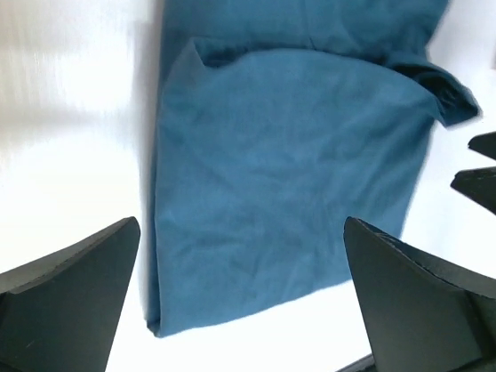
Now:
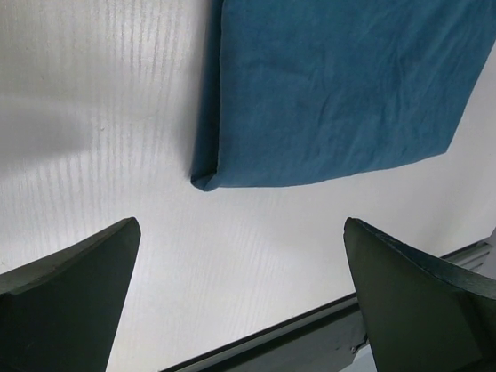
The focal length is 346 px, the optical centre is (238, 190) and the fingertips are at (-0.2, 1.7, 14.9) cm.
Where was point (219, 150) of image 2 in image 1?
[160, 314]
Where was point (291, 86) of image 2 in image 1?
[222, 254]
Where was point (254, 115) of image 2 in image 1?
[189, 285]
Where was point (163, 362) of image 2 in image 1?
out of view
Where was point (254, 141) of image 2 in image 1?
[192, 300]
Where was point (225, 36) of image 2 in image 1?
[159, 239]
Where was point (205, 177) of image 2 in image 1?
[156, 324]
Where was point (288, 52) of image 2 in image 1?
[217, 229]
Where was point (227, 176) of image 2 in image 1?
[171, 329]
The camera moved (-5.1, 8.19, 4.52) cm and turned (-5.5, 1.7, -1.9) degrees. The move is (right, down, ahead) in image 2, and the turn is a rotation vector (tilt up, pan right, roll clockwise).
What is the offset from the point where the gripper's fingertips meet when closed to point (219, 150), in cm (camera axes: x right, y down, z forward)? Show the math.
Same point in image 1: (160, 314)
Lens distortion: small
With the camera's turn undone = (160, 314) rotated by (5.5, -1.7, 1.9) degrees = (148, 276)
Disparity in y = 276 - 150 = 126 px
Pixels from centre = 276 - 190 = 86 px
Depth = (focal length · move down - pixels from centre · move ahead) / disparity = (346 · 8.19 - 86 · 4.52) / 126 = (2833.74 - 388.72) / 126 = 2445.02 / 126 = 19.4 cm
Right of the camera = (x - centre x) · depth / focal length = (219 - 238) · 19.4 / 346 = -1.1 cm
Down from the camera = (y - centre y) · depth / focal length = (150 - 190) · 19.4 / 346 = -2.2 cm
From the fingertips = (right, down, depth) - fingertips = (-1.1, -2.2, 19.4) - (-0.2, 1.7, 14.9) = (-0.9, -3.9, 4.5) cm
Between the fingers? no
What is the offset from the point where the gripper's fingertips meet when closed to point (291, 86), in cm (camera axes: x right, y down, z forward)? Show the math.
Same point in image 1: (222, 254)
Lens distortion: small
With the camera's turn undone = (222, 254) rotated by (5.5, -1.7, 1.9) degrees = (210, 220)
Disparity in y = 220 - 86 = 134 px
Pixels from centre = 220 - 190 = 30 px
Depth = (focal length · move down - pixels from centre · move ahead) / disparity = (346 · 8.19 - 30 · 4.52) / 134 = (2833.74 - 135.6) / 134 = 2698.14 / 134 = 20.1 cm
Right of the camera = (x - centre x) · depth / focal length = (291 - 238) · 20.1 / 346 = 3.1 cm
Down from the camera = (y - centre y) · depth / focal length = (86 - 190) · 20.1 / 346 = -6.0 cm
From the fingertips = (right, down, depth) - fingertips = (3.1, -6.0, 20.1) - (-0.2, 1.7, 14.9) = (3.3, -7.7, 5.2) cm
Between the fingers? no
